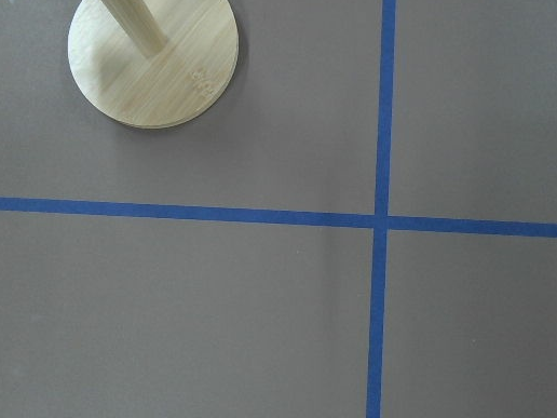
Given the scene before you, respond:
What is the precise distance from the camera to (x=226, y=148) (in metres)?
0.379

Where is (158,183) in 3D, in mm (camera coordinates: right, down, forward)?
(-90, -19, 379)

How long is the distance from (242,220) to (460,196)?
16.1 centimetres

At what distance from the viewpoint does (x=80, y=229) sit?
37.9 centimetres

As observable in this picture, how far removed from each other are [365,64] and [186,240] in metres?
0.188

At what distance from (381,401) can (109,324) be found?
205mm

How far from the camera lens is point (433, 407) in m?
0.349

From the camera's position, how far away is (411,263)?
361 mm

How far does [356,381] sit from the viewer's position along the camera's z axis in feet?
1.161

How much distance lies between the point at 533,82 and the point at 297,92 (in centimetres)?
17.5

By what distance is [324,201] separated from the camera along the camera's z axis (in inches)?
14.58

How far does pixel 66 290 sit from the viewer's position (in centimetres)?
37.4

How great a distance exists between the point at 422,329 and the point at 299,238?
11.0cm

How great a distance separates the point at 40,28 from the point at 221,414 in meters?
0.324

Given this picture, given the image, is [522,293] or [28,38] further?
[28,38]

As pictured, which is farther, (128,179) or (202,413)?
(128,179)

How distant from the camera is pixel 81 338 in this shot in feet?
1.210

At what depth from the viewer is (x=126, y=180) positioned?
38.1cm

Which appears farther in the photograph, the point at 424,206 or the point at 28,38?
the point at 28,38

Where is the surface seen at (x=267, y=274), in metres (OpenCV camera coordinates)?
(-0.008, 0.048, 0.366)

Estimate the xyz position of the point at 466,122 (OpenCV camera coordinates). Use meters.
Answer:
(0.139, -0.064, 0.371)
